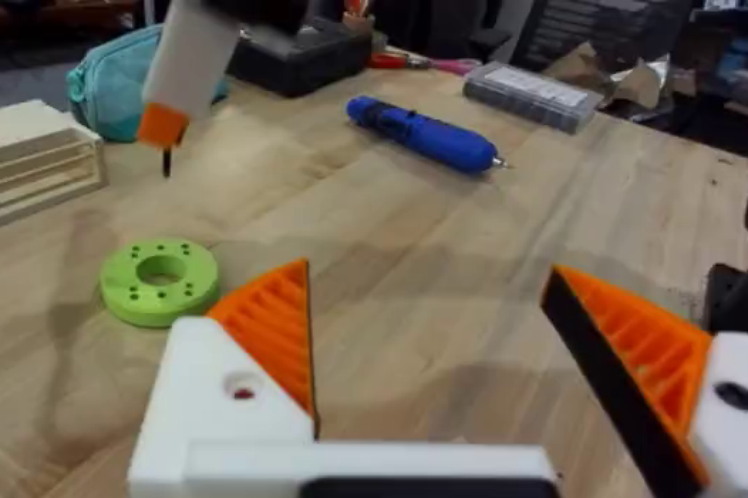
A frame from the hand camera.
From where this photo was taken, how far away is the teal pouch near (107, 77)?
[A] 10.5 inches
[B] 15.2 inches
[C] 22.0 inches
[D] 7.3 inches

C

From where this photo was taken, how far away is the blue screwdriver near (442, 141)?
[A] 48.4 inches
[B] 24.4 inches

B

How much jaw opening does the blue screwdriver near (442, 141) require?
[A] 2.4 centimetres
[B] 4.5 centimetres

B

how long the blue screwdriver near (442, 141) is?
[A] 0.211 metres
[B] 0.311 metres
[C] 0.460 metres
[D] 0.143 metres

A

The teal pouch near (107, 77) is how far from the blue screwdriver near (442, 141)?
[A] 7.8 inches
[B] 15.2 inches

B

